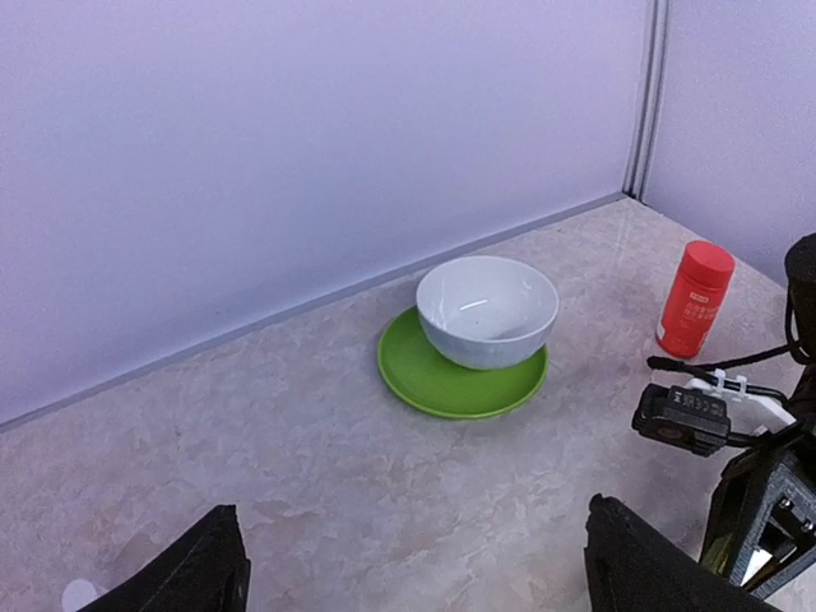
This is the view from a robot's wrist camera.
Position of the red bottle w.r.t. the fingertips, camera axes x forward, y right, z up, in mm.

(239, 258, 85)

